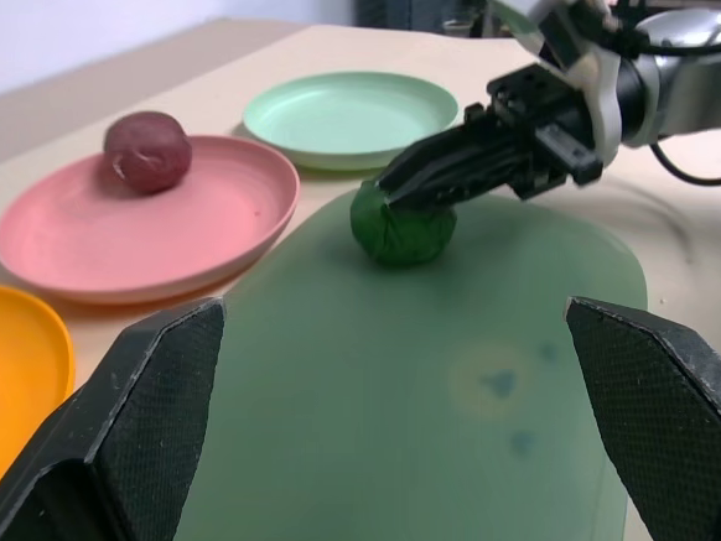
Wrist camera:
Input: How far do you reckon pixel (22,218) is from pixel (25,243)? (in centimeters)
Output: 2.5 cm
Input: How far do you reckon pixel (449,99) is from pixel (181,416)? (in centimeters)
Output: 44.3 cm
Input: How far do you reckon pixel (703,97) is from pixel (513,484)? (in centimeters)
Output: 22.9 cm
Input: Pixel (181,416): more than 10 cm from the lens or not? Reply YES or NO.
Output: NO
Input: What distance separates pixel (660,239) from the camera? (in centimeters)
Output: 31.0 cm
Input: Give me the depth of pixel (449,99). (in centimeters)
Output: 46.4 cm
